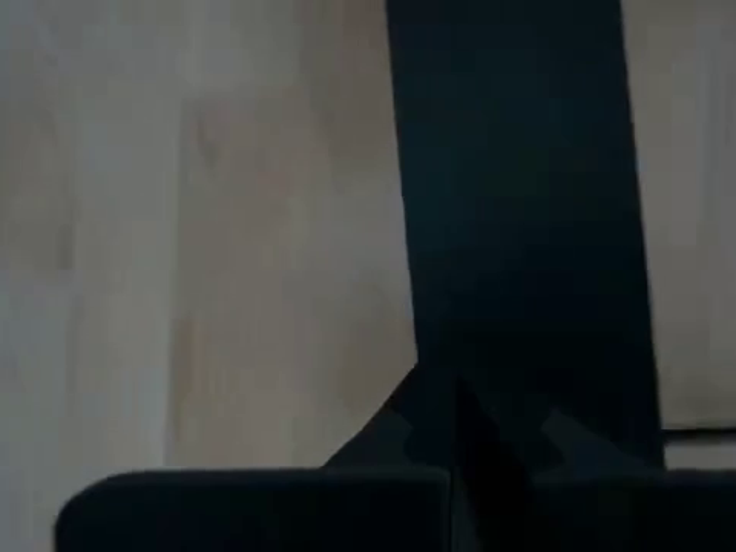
Question: Between the surface at (180, 85) and the surface at (147, 169), what's the distance? Answer in centimetres.
Answer: 3.3 centimeters

Question: Are the camera and the surface at (423, 463) separated by more than 2 centimeters?
Answer: yes

Question: Say the depth of the surface at (117, 353). Answer in centimetres.
Answer: 18.9 centimeters

Question: Between the surface at (97, 255) and the surface at (117, 353), what's the distance? Answer in centimetres.
Answer: 3.7 centimeters

Question: From the camera, how far is the surface at (147, 169)? Answer in centimetres.
Answer: 18.7 centimeters

Question: please estimate depth for the surface at (57, 407)
Answer in centimetres.
Answer: 19.5 centimeters

